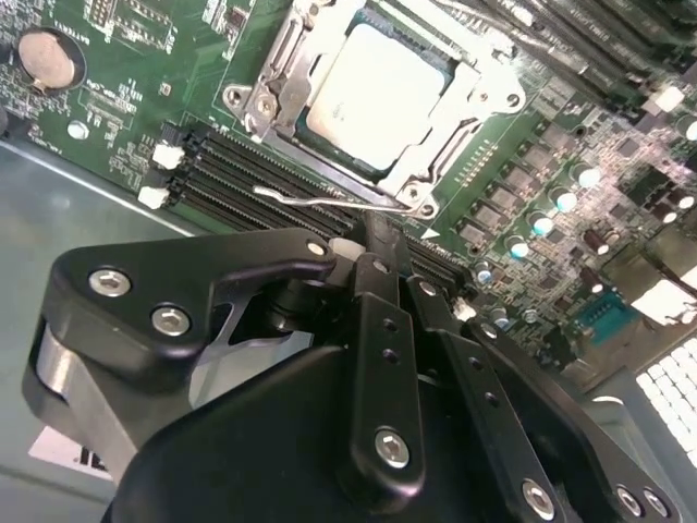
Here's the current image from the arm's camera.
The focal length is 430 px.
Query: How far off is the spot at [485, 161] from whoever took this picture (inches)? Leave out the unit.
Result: 7.2
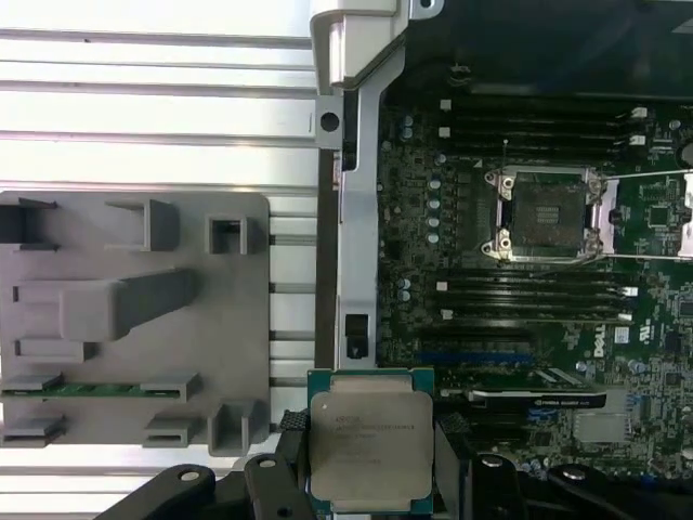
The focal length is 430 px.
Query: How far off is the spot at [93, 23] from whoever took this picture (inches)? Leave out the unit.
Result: 13.3
